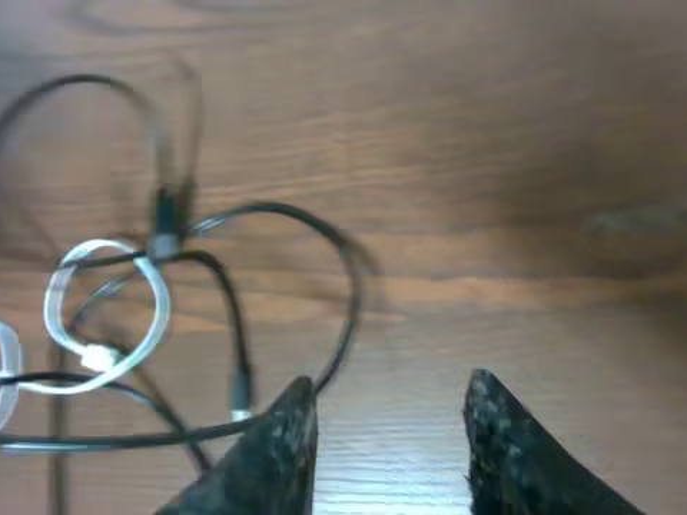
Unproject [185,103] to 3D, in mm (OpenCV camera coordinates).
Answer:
(-107, -105, 325)

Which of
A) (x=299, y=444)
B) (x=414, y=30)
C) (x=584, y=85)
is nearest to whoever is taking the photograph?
(x=299, y=444)

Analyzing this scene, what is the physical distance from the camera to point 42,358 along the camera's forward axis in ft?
1.045

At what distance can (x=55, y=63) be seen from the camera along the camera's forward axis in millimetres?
369

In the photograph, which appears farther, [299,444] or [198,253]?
[198,253]

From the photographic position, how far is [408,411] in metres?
0.243

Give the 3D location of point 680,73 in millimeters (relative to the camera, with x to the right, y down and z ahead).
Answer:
(181, -99, 233)

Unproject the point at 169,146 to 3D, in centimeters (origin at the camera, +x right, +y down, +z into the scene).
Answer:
(-11.6, -7.5, 32.2)

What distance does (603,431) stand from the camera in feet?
0.702

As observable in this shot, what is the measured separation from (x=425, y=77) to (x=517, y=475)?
258mm

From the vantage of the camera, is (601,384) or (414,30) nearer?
(601,384)

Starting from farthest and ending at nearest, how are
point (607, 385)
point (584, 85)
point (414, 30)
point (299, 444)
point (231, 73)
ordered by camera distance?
point (231, 73) → point (414, 30) → point (584, 85) → point (607, 385) → point (299, 444)

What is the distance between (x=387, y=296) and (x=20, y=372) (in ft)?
0.822

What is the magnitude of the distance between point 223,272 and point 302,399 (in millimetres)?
216

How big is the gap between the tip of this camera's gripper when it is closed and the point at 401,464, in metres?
0.164

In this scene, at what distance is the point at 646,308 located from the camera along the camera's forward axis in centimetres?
21.8

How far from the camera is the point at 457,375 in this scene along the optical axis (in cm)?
23.9

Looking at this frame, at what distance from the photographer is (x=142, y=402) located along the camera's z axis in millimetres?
291

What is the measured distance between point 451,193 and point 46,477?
301 mm

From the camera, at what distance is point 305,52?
1.001 feet

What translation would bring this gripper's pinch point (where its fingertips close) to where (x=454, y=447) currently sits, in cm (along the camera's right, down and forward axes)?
(4.9, 6.2, 13.8)

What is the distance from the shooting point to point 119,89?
0.345 m

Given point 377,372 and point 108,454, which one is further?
point 108,454

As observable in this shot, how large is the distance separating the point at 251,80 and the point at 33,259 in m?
0.195

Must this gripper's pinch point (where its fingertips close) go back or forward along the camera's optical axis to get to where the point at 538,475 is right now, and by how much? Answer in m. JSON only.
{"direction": "back", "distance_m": 0.037}

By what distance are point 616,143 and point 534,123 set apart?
44 millimetres

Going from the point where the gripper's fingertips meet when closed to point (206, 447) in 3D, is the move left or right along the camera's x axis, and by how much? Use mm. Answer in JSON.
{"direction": "left", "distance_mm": 85}
